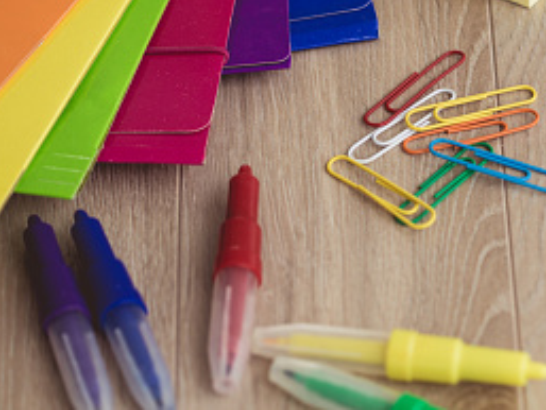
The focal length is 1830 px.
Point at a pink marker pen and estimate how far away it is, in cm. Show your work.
Pixel: (236, 283)
Endpoints: (224, 394), (247, 166)
Size in pixels = √((247 - 224)² + (394 - 166)²) = 229 px
True size ≈ 7.5 cm
Depth = focal length · true size / size in pixels = 1830 · 7.5 / 229 = 59.9 cm
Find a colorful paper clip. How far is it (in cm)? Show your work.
Pixel: (476, 126)
Endpoints: (402, 145), (538, 115)
Size in pixels = √((538 - 402)² + (145 - 115)²) = 139 px
True size ≈ 5.0 cm
Depth = focal length · true size / size in pixels = 1830 · 5.0 / 139 = 65.8 cm
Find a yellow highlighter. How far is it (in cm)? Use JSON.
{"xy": [400, 355], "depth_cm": 58.3}
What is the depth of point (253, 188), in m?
0.625
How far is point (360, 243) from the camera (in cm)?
62.4
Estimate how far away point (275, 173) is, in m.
0.642
